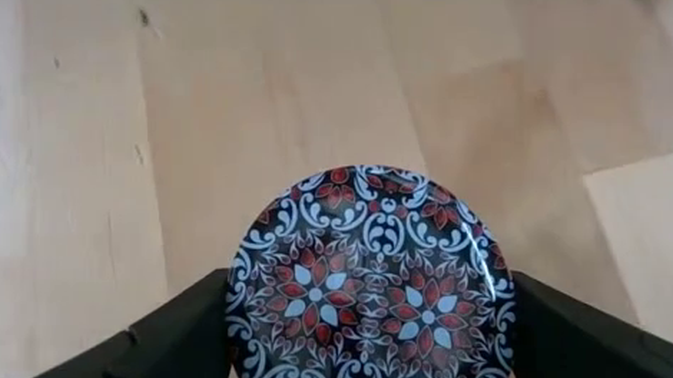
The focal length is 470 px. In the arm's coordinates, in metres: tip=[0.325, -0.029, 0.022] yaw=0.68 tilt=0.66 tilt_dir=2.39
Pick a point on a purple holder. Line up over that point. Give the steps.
Purple holder: at (368, 314)
Spot straight below the gripper: (372, 294)
Offset right in the image: about -0.001 m
Offset up in the image: about -0.006 m
Image right, in the arm's axes = (cos(yaw), sin(yaw)) = (cos(0.68), sin(0.68)) = (0.778, 0.629)
Image up, in the arm's axes = (-sin(yaw), cos(yaw)) = (-0.629, 0.778)
Move = offset right * image right + offset up * image up = -0.001 * (0.778, 0.629) + (-0.006) * (-0.629, 0.778) = (0.003, -0.005) m
Goal = tip + move = (0.325, -0.029) + (0.003, -0.005) = (0.328, -0.034) m
Length of the move = sqrt(0.003^2 + (-0.005)^2) = 0.006 m
Lined up before the move (within 0.02 m)? 0.006 < 0.02, so yes
